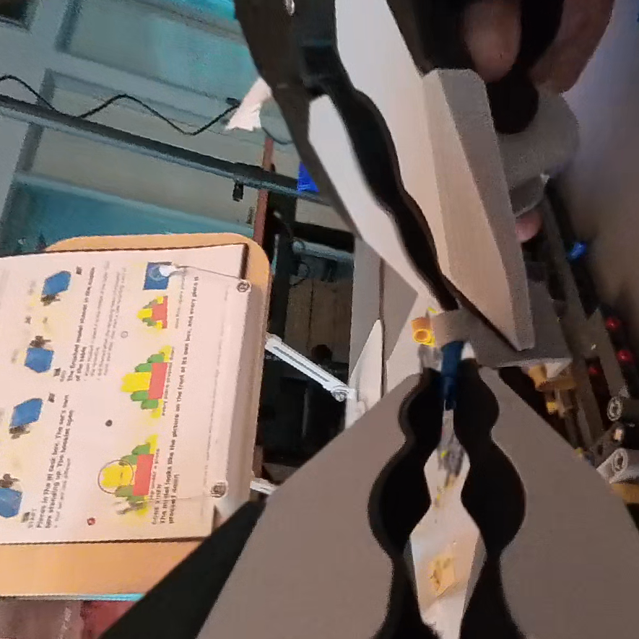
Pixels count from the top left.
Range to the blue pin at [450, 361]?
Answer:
Roughly 13.8 cm.
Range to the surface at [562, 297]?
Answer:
Roughly 22.8 cm.
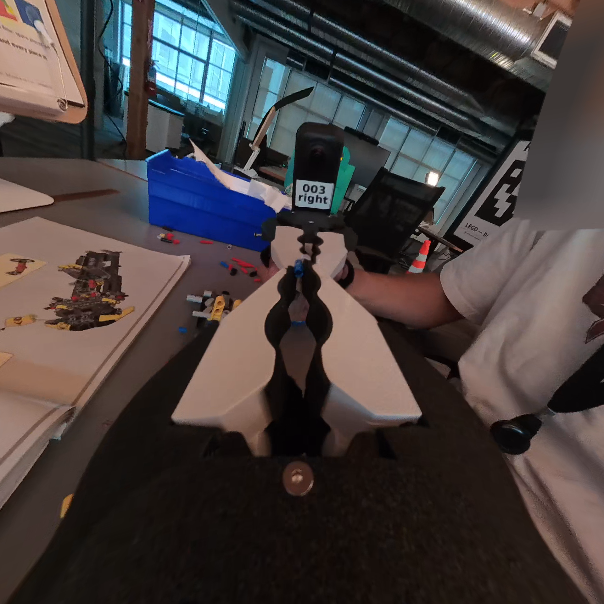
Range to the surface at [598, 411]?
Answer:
Roughly 21.5 cm.
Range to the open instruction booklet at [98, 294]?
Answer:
Roughly 25.9 cm.
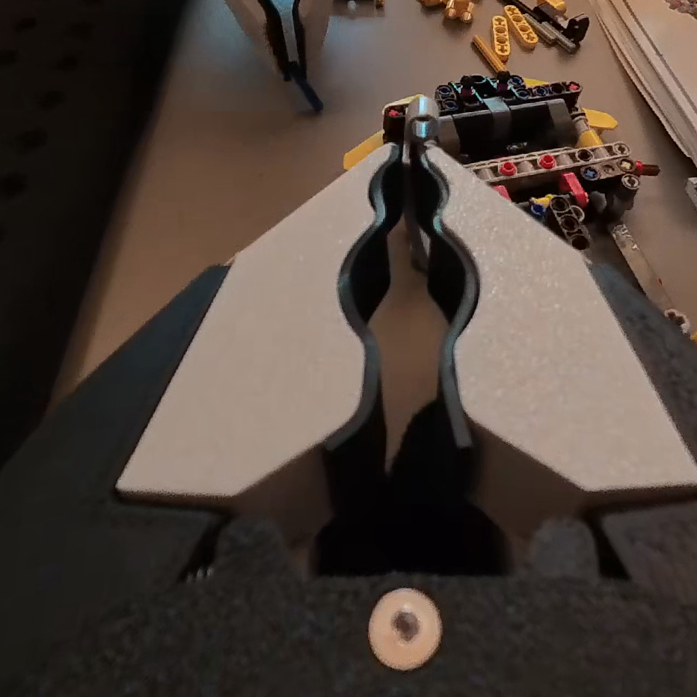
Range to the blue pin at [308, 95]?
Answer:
Roughly 24.6 cm.
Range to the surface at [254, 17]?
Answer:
Roughly 21.9 cm.
